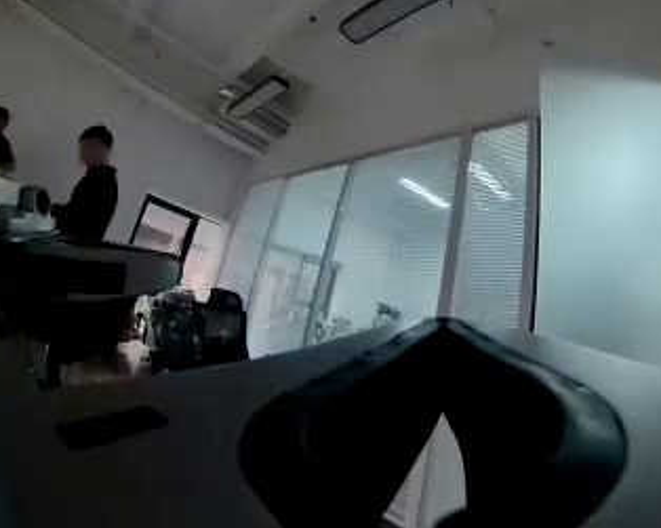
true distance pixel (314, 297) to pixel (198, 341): 4.2 feet
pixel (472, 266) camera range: 5.2 feet
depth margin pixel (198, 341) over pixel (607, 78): 8.1 feet
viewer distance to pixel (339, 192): 9.3 feet
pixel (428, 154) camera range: 6.6 feet
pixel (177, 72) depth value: 13.8 feet
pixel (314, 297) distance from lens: 9.2 feet
